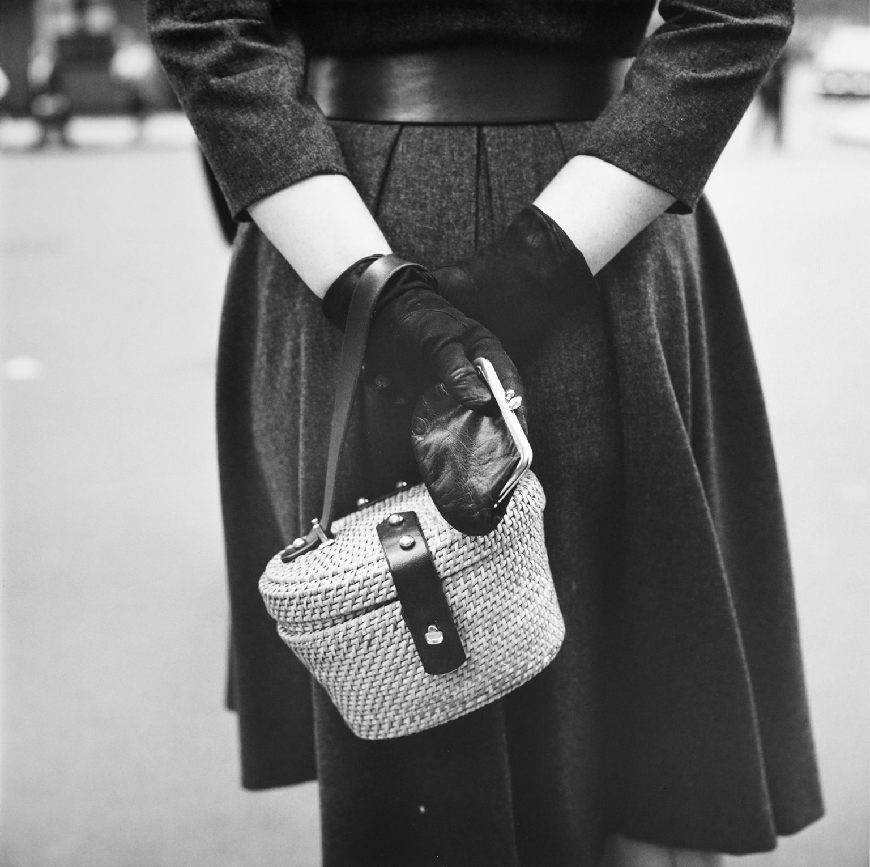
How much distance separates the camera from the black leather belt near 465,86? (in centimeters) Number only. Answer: 121.2
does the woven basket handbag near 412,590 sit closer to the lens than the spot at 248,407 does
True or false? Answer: True.
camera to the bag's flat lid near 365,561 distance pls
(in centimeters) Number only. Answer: 110.0
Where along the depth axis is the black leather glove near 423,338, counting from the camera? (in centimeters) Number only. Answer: 109.8
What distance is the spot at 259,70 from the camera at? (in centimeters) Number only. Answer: 117.9
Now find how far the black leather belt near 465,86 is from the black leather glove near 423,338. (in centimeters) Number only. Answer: 24.0
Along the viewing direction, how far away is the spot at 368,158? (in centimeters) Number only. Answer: 124.1
